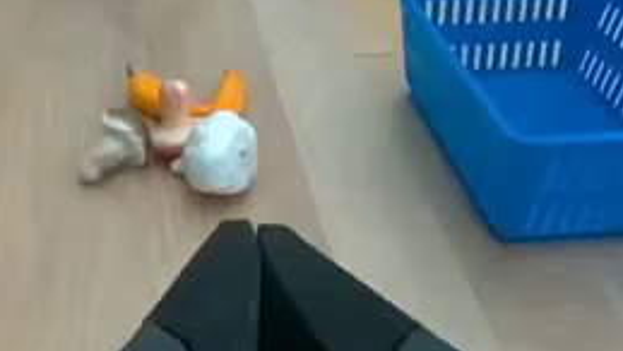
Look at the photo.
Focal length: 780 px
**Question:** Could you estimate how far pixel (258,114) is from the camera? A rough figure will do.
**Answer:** 0.39 metres

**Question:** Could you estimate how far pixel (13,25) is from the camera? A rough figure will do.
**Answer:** 0.45 metres

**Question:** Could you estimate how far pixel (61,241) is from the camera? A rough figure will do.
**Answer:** 0.30 metres

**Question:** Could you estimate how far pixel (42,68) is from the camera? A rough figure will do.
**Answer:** 0.41 metres

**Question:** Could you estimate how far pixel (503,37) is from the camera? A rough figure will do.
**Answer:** 0.42 metres

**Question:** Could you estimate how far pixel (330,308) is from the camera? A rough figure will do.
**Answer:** 0.08 metres

